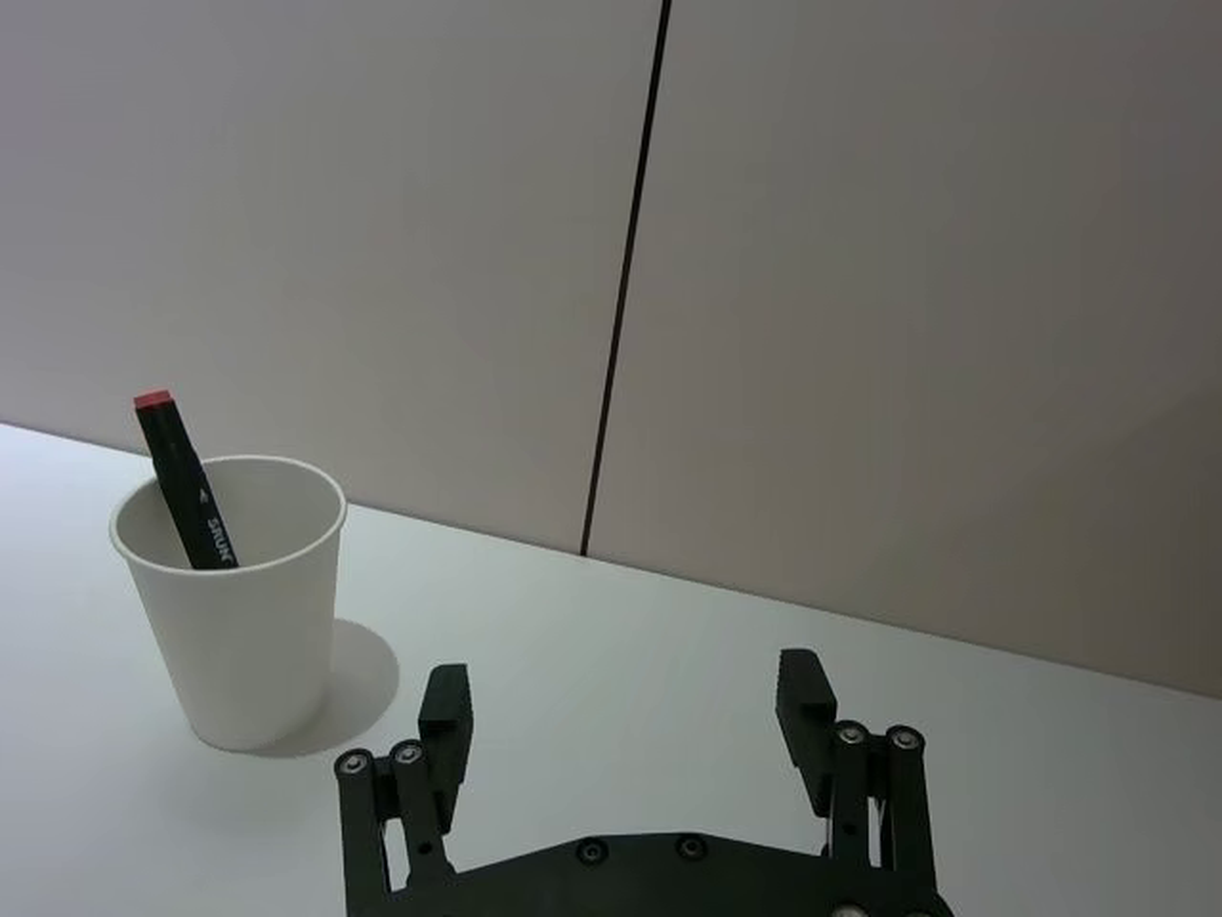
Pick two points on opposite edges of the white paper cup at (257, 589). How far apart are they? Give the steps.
Physical size: about 12.9 cm
Endpoints: (205, 463), (310, 715)
Apparent size = sqrt((310 - 205)^2 + (715 - 463)^2) = 273 px
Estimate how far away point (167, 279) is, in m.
0.468
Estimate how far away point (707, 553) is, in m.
0.483
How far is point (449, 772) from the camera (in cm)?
15.3
